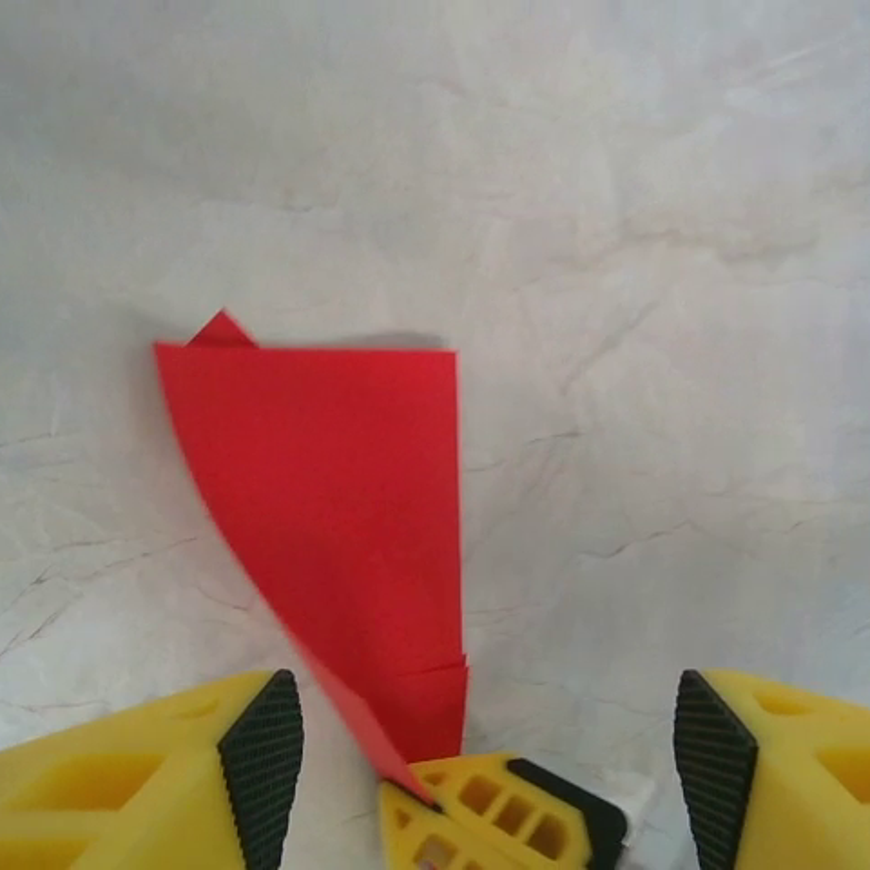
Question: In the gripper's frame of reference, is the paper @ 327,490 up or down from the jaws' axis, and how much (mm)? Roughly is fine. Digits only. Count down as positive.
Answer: 29

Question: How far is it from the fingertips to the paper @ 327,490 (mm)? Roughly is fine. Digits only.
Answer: 117

